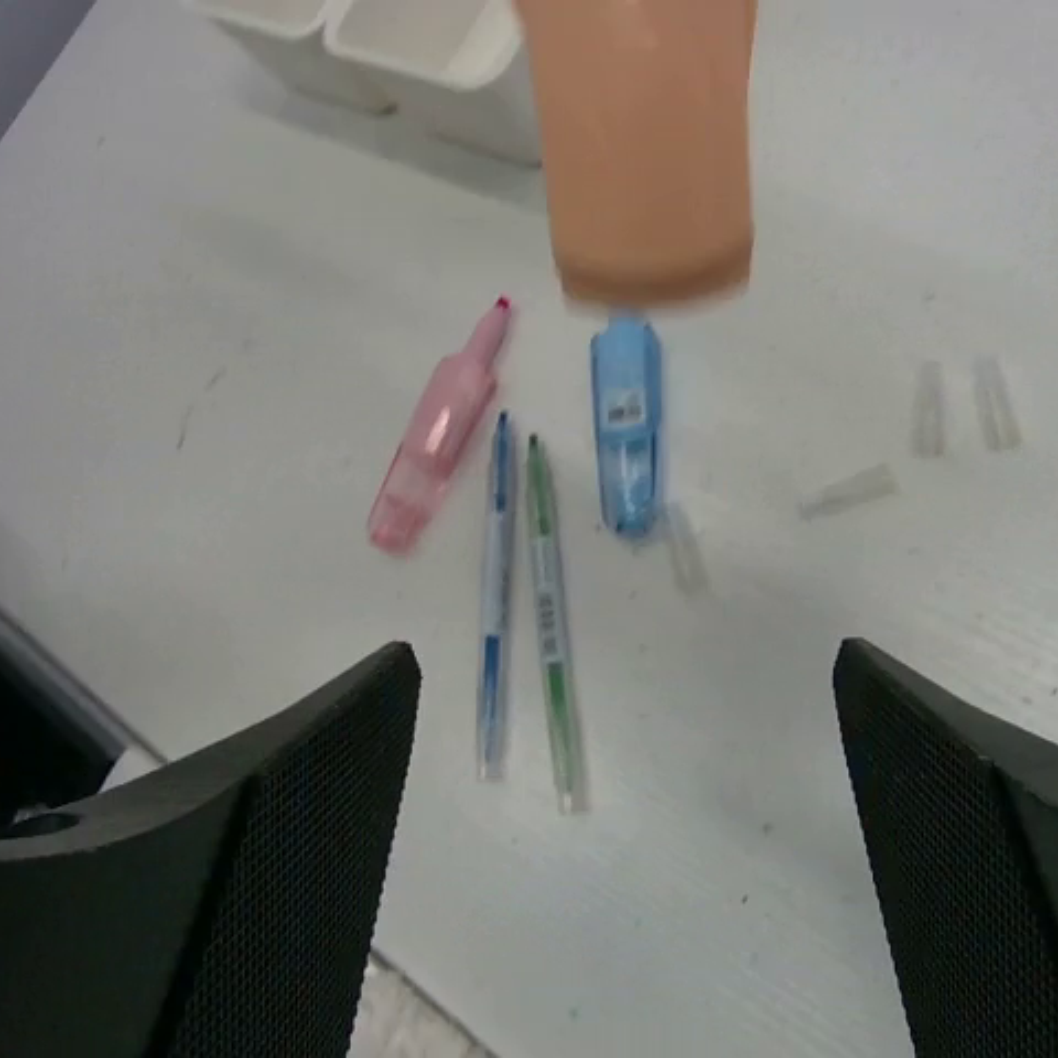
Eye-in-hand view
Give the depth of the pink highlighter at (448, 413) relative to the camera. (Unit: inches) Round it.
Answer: 14 in
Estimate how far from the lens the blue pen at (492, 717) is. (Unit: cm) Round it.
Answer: 32 cm
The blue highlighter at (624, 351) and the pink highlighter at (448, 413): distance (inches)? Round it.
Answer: 3 in
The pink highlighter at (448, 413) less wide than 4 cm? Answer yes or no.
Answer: yes
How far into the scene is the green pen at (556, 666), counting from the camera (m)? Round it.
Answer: 0.32 m
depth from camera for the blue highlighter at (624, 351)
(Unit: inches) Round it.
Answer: 13 in
